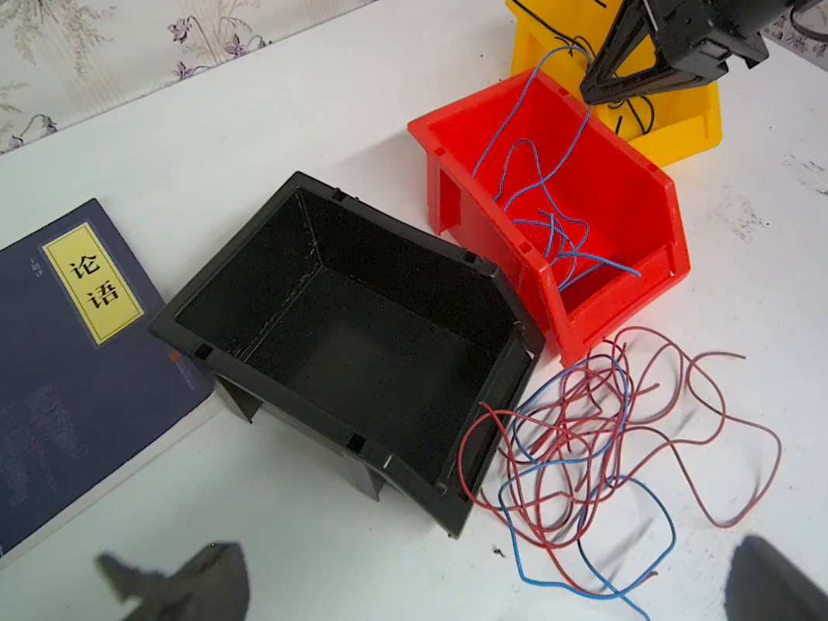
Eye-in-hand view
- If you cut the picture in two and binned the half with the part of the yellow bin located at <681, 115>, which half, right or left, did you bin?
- right
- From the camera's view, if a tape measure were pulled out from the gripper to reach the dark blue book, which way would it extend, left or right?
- left
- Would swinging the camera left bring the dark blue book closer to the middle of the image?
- yes
